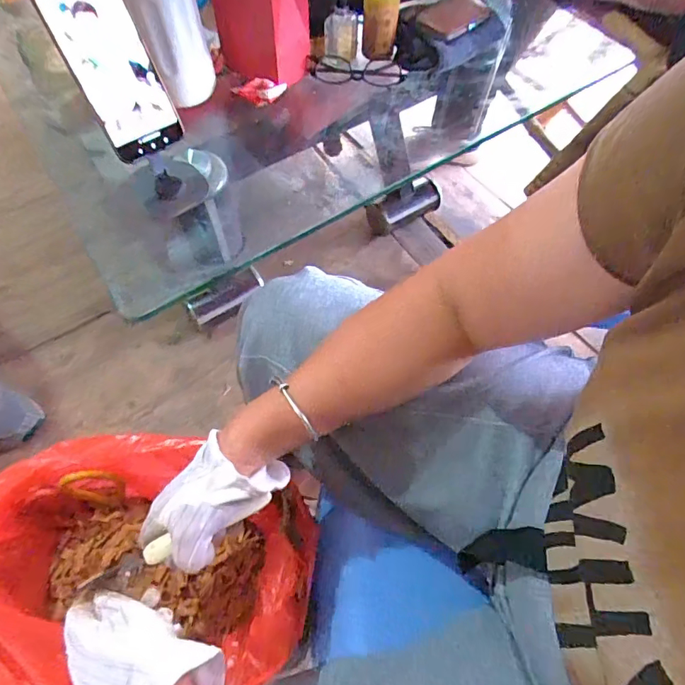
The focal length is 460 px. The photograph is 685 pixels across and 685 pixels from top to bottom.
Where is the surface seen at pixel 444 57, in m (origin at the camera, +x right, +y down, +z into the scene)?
(0.134, -0.376, 0.602)

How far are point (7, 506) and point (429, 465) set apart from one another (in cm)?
39.0

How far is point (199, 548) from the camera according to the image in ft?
1.190

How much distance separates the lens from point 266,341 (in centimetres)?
45.4

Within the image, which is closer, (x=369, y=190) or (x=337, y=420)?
(x=337, y=420)

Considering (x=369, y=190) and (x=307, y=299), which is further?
(x=369, y=190)

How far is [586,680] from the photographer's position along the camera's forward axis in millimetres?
279

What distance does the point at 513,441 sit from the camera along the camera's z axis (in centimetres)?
42.8

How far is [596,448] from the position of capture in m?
0.267

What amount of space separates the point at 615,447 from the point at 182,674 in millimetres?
313

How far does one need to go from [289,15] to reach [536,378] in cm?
51.7

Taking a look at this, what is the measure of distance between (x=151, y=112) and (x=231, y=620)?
53.9cm

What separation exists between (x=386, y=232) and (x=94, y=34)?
74.6cm

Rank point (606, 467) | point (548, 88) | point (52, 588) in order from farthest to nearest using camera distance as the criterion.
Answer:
1. point (548, 88)
2. point (52, 588)
3. point (606, 467)

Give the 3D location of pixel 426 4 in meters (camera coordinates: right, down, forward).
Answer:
(0.121, -0.488, 0.655)

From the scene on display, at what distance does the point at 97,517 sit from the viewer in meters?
0.492

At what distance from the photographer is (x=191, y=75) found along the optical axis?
0.571m

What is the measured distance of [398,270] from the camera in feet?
3.613

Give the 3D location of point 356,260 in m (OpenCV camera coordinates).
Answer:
(0.031, -0.189, 1.059)

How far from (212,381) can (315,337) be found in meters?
0.593

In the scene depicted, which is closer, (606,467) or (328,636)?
(606,467)

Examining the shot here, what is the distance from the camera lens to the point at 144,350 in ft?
3.180

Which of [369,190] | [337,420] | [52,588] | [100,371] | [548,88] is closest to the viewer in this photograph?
[337,420]
